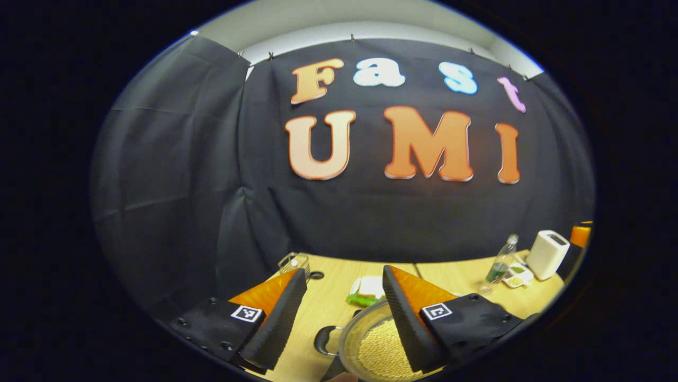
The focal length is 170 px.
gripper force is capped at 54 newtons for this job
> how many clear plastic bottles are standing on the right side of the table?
there's one clear bottle over there.
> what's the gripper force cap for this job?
54 newtons
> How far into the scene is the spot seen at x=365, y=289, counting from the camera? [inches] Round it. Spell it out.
seventeen inches
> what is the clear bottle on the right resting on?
the light wooden table
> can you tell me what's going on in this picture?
a fisheye view shows two black and orange gripper fingers over a light wooden table with a pan and a few other items, in front of a dark curtain with big colourful letters on it.
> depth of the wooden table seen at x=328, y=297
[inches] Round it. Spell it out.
seventeen inches
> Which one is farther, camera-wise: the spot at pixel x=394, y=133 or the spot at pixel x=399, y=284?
the spot at pixel x=394, y=133
